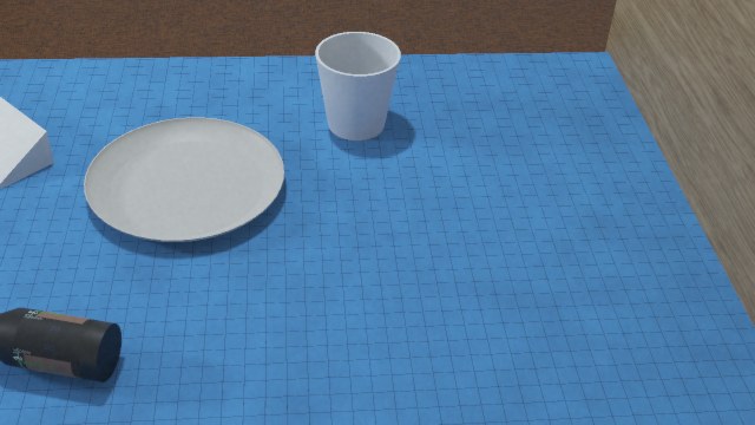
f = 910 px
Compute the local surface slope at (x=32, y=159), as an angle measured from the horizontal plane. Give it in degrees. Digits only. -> 90
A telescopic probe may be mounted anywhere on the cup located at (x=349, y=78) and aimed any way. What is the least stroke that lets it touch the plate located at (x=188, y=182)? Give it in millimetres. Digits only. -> 76
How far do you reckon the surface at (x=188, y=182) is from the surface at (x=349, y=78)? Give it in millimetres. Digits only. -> 199
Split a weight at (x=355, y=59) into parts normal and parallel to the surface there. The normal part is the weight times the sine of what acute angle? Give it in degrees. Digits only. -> 9
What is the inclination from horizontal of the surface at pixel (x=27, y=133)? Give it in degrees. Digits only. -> 29
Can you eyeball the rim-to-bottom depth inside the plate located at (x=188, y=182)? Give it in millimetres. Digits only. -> 16
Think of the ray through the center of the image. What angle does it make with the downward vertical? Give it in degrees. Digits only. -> 49
